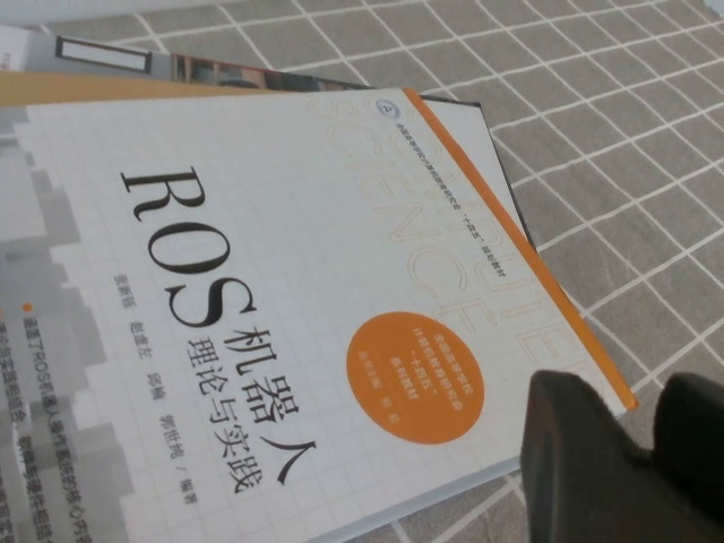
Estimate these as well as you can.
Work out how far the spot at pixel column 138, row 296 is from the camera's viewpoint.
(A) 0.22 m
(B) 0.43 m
(A) 0.22 m
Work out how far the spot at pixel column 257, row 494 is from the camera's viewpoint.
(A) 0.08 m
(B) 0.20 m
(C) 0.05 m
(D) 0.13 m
(B) 0.20 m
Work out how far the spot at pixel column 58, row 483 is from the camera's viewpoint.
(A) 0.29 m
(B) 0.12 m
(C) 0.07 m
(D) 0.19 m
(D) 0.19 m
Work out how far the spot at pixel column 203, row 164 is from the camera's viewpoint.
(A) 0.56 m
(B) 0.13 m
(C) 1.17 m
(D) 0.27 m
(D) 0.27 m
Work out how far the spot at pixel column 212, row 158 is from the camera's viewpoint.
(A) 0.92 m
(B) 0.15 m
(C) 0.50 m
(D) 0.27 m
(D) 0.27 m
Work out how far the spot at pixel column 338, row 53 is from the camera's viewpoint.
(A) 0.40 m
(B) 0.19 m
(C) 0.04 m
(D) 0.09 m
(A) 0.40 m
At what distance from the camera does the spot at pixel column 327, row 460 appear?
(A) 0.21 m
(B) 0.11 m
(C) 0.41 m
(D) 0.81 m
(A) 0.21 m
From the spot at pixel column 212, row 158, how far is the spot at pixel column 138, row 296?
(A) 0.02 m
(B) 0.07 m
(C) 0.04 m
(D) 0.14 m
(B) 0.07 m
